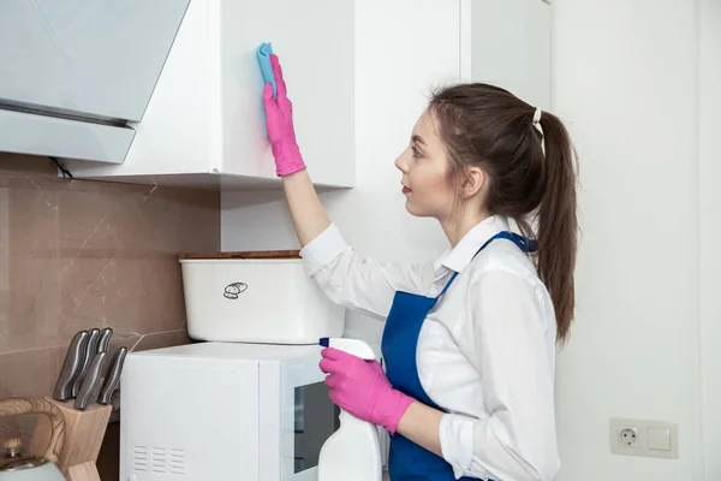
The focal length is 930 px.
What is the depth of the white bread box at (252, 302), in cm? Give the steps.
Edge pixels: (186, 316), (345, 311)
True size ≈ 32.3 cm
Size in pixels = √((345 - 186)² + (316 - 311)²) = 159 px
Depth = focal length · true size / size in pixels = 930 · 32.3 / 159 = 188.9 cm
